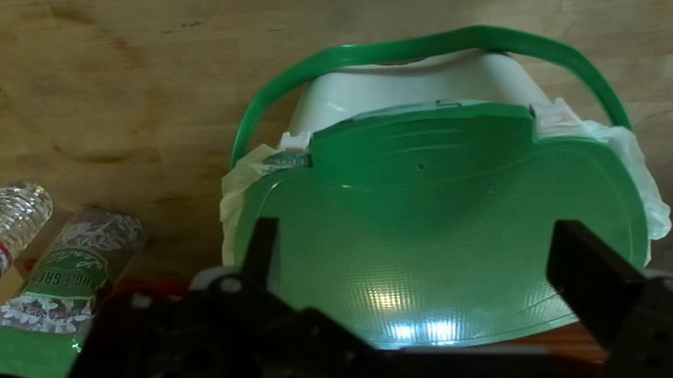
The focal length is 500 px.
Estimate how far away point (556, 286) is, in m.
0.16
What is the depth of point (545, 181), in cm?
27.0
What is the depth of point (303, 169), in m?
0.28
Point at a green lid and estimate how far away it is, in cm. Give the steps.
Location: (441, 227)
Edges: (235, 254), (642, 203)
Size in the image = √((642 - 235)² + (254 - 203)²) = 410 px
Actual size ≈ 23.2 cm
Depth = focal length × actual size / size in the image = 500 × 23.2 / 410 = 28.3 cm
